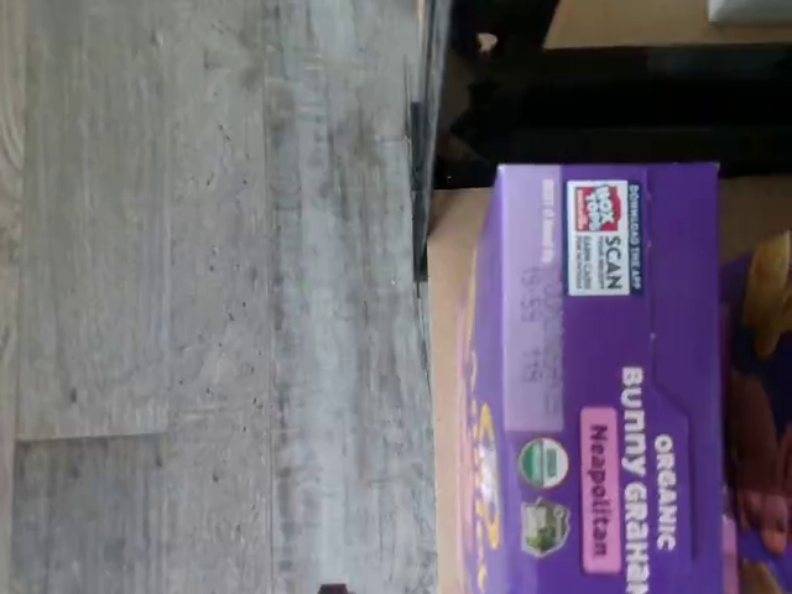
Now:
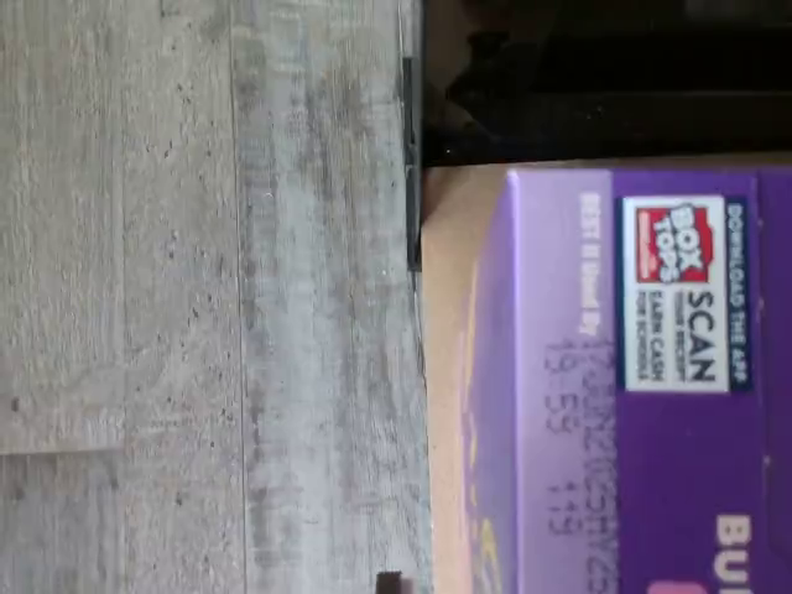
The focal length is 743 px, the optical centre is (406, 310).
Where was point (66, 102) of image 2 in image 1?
[123, 137]
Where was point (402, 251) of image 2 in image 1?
[408, 264]
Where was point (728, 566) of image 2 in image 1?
[629, 397]
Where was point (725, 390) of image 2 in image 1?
[627, 293]
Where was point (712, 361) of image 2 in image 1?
[619, 277]
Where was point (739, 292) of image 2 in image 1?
[636, 236]
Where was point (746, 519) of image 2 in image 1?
[640, 369]
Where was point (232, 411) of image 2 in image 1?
[261, 400]
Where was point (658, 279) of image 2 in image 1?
[588, 229]
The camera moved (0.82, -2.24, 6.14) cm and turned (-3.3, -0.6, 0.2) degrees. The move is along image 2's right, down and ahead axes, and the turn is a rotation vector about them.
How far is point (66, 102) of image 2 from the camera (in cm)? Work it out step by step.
In image 1: (123, 137)
Lens distortion: small
Without the rotation = (123, 137) rotated by (3.3, 0.6, -0.2) degrees = (127, 93)
Shift in x = 127 - 66 = 61 px
Pixels from centre = 127 - 406 = -279 px
Depth = (focal length * move right - pixels from centre * move ahead) / shift = (743 * 0.82 - (-279) * 6.14) / 61 = (609.26 - (-1713.06)) / 61 = 2322.32 / 61 = 38.1 cm
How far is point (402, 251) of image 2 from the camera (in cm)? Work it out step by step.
In image 1: (408, 264)
Lens distortion: small
Without the rotation = (408, 264) rotated by (3.3, 0.6, -0.2) degrees = (416, 221)
Shift in y = 221 - 251 = -30 px
Pixels from centre = 221 - 310 = -89 px
Depth = (focal length * move down - pixels from centre * move ahead) / shift = (743 * (-2.24) - (-89) * 6.14) / (-30) = (-1664.32 - (-546.46)) / (-30) = -1117.86 / (-30) = 37.3 cm
